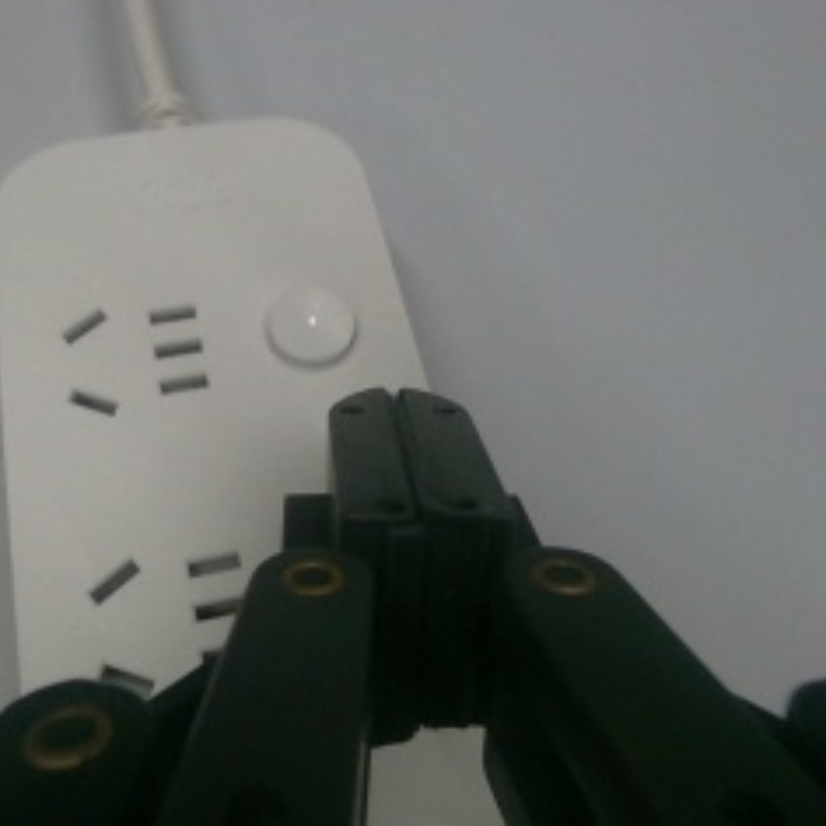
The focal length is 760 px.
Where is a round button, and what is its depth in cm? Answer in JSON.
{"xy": [313, 323], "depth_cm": 12.4}
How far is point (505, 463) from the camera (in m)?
0.152
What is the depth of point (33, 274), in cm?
12.7
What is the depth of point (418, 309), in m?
0.165
